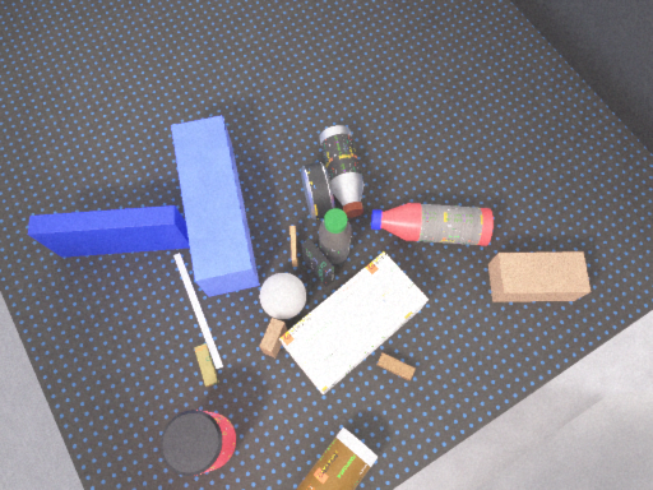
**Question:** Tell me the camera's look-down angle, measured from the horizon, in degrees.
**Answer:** 70

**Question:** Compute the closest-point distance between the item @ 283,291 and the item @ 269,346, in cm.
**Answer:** 0.6

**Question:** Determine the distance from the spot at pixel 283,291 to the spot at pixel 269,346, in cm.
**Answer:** 7.7

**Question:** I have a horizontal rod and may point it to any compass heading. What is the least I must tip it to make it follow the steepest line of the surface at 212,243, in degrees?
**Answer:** 0

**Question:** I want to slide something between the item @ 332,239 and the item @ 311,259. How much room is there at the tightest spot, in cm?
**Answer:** 0.7

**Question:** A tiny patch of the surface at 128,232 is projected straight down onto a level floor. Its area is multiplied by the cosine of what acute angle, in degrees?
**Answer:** 89

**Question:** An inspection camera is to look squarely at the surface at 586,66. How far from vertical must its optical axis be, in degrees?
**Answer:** 90

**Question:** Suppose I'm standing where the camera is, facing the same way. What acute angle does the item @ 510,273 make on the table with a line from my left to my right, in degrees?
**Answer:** 1

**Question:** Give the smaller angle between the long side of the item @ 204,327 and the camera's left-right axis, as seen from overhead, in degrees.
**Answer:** 66

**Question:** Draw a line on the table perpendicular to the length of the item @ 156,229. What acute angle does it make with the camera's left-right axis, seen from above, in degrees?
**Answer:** 85

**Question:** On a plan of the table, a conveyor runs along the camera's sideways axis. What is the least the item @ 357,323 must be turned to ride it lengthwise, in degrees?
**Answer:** 40

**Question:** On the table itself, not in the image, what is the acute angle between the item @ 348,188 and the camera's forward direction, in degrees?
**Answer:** 12

